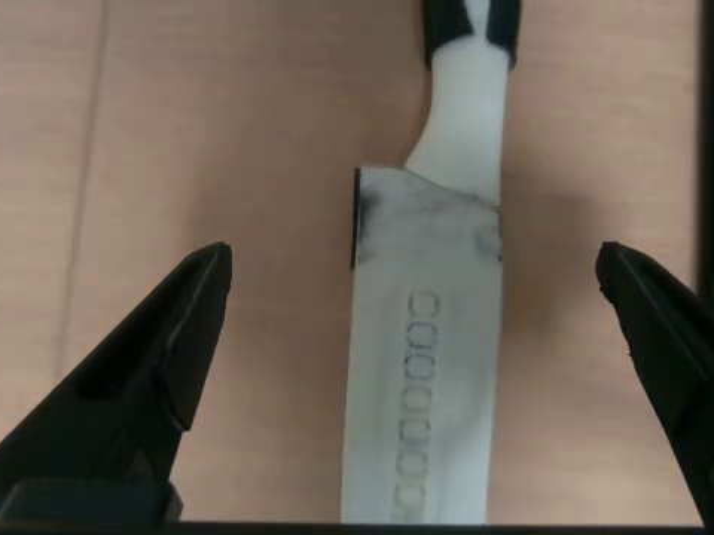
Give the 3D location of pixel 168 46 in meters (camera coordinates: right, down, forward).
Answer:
(-0.062, -0.073, 0.161)

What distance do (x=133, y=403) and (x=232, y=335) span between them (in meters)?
0.085

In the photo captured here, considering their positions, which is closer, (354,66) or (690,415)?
(690,415)

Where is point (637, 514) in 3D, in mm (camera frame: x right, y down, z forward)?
(94, 83, 156)

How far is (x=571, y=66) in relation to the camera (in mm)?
157

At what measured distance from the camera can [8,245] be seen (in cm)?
16.6

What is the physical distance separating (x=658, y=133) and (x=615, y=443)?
10.5 cm

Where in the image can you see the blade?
(427, 357)

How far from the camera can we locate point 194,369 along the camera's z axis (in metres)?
0.102

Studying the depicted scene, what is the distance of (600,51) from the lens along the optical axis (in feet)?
0.514

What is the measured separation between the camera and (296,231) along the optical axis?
162mm

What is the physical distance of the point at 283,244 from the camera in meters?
0.162

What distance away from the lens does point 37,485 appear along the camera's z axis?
63 millimetres

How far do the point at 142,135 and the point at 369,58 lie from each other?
0.080 metres

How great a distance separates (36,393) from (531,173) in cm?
18.1

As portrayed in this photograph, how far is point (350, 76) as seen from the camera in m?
0.160

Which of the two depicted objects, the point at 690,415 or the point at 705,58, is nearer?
the point at 690,415
